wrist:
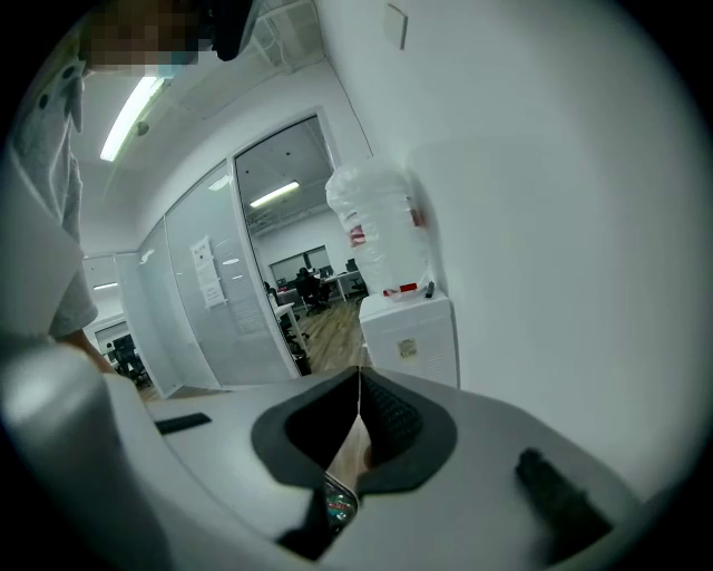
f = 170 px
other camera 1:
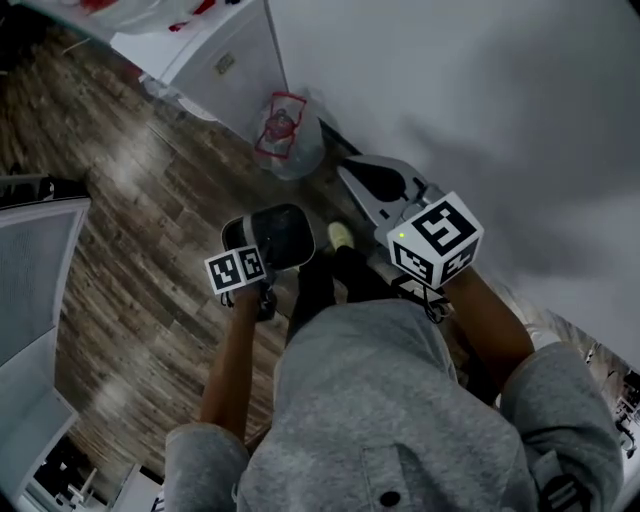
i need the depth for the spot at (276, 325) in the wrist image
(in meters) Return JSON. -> {"value_m": 1.36}
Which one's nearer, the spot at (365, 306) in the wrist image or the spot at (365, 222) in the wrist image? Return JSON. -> {"value": "spot at (365, 222) in the wrist image"}
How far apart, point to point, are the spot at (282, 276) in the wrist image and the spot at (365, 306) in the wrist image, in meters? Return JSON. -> {"value_m": 3.92}
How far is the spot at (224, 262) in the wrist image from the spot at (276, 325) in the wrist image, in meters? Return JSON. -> {"value_m": 0.76}
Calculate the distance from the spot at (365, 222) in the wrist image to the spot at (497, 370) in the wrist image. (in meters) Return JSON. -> {"value_m": 0.49}
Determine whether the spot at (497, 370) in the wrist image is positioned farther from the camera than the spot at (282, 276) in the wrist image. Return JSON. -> {"value": false}
